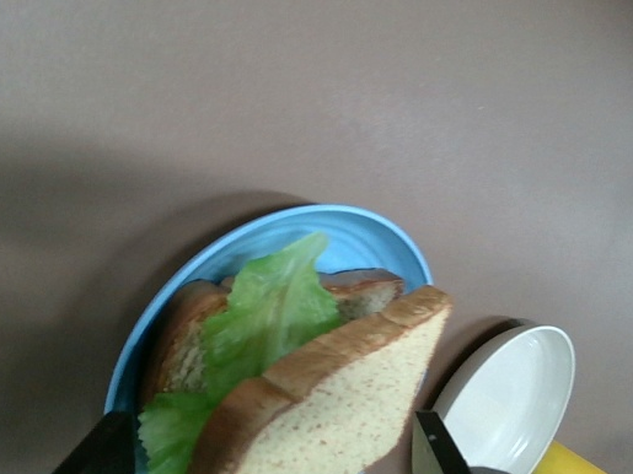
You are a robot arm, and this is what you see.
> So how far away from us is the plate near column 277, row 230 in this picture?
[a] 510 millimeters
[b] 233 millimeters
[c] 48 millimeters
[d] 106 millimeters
[b] 233 millimeters
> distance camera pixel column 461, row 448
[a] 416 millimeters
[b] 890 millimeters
[a] 416 millimeters
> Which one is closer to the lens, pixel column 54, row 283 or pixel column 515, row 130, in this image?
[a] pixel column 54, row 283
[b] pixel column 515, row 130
[a] pixel column 54, row 283
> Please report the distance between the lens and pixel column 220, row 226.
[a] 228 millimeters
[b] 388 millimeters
[a] 228 millimeters
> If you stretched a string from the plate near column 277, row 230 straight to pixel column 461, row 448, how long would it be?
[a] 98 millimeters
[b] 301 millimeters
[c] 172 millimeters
[b] 301 millimeters
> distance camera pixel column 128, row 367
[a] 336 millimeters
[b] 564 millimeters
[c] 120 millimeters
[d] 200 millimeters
[d] 200 millimeters
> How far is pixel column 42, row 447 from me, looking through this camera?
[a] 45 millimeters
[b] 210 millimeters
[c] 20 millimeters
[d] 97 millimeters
[b] 210 millimeters
